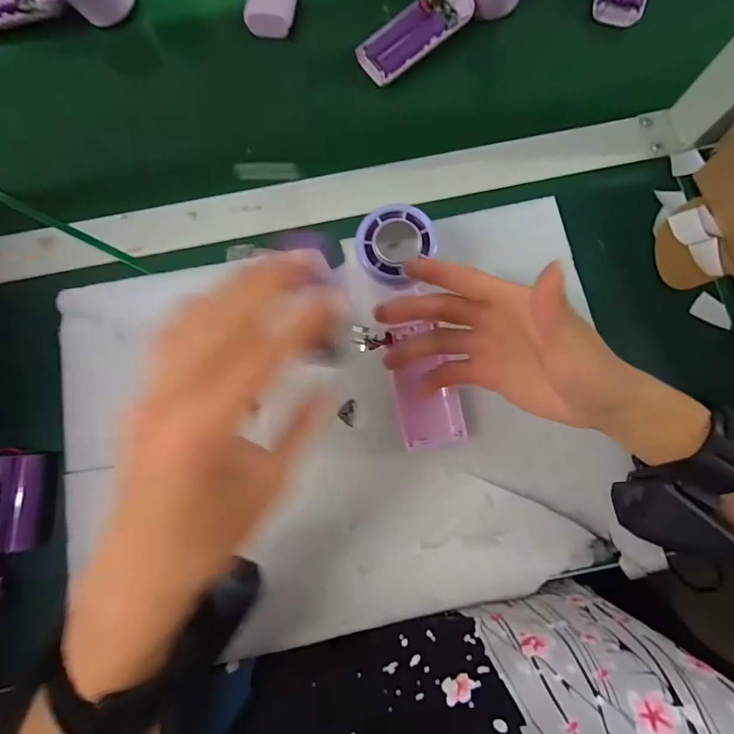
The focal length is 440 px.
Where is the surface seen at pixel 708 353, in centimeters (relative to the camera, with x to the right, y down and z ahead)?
(26.3, -1.2, 32.3)

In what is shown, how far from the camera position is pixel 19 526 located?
0.331m

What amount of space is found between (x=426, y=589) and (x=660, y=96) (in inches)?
20.47

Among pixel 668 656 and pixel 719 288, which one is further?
pixel 719 288

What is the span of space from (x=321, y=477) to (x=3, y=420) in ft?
0.847

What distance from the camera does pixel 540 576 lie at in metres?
0.304

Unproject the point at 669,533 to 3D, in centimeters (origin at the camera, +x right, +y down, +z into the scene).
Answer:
(16.9, 9.1, 24.4)

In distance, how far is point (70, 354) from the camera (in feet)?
1.124

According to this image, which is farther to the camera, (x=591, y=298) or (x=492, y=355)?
(x=591, y=298)

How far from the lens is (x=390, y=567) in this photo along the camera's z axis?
31.6 centimetres

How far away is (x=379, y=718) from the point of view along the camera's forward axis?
235 mm

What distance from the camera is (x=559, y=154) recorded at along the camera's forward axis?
0.370m

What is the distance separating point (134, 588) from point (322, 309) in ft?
0.443

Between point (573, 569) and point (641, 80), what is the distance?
475 millimetres

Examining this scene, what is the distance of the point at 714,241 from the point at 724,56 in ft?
0.432

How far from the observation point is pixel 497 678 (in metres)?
0.224

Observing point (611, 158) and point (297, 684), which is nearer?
point (297, 684)

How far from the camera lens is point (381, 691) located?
0.832ft

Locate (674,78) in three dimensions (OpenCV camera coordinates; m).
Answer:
(0.311, -0.291, 0.404)

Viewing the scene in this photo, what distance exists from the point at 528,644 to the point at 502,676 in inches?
0.91

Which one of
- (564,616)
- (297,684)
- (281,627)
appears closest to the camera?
(564,616)

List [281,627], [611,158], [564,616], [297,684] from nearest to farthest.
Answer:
[564,616]
[297,684]
[281,627]
[611,158]

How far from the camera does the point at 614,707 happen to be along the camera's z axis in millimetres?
197
